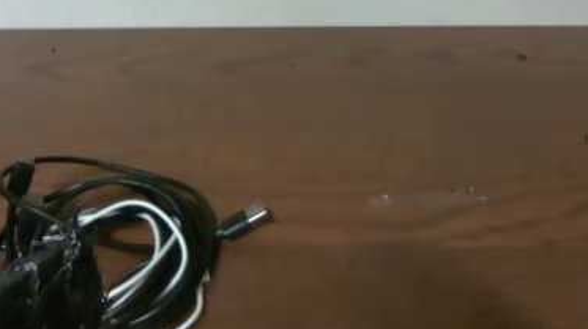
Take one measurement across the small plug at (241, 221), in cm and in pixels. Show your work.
True size ≈ 3.5 cm
Edge pixels: (216, 236), (266, 209)
Size in the image = sqrt((266 - 216)^2 + (236 - 209)^2) = 57 px
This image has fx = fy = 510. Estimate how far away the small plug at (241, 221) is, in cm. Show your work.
Distance = focal length * true size / size in the image = 510 * 3.5 / 57 = 31.3 cm
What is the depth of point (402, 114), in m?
0.449
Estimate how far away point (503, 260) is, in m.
0.308
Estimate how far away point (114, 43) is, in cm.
59.1
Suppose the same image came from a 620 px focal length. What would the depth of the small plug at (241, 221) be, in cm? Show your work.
Distance = focal length * true size / size in the image = 620 * 3.5 / 57 = 38.1 cm
